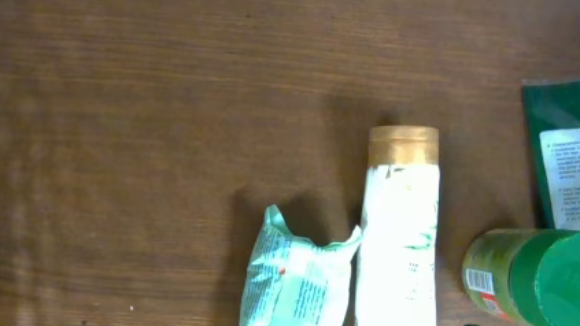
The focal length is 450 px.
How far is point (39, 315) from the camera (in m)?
0.33
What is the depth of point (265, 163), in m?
0.35
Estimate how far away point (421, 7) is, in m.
0.36
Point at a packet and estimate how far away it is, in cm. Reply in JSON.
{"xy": [295, 296], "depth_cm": 31.1}
